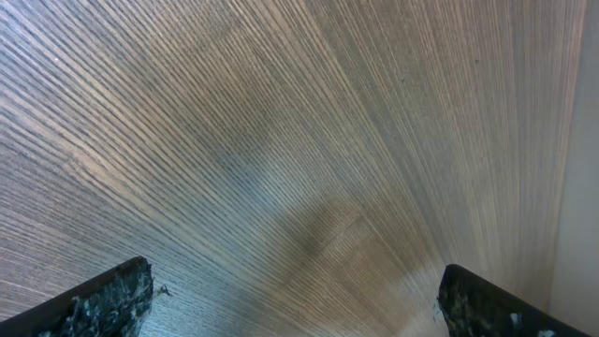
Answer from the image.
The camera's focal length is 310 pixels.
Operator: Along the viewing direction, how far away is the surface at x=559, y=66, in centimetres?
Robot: Approx. 29.9 centimetres.
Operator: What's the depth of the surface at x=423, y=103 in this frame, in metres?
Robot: Approx. 0.225 metres.
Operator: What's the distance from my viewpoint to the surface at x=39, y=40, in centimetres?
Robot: Approx. 11.0 centimetres.
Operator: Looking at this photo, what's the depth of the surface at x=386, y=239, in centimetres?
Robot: Approx. 27.5 centimetres.
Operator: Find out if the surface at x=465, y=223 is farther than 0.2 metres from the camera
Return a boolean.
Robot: True
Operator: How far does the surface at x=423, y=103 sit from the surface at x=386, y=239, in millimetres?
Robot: Approx. 123 millimetres.
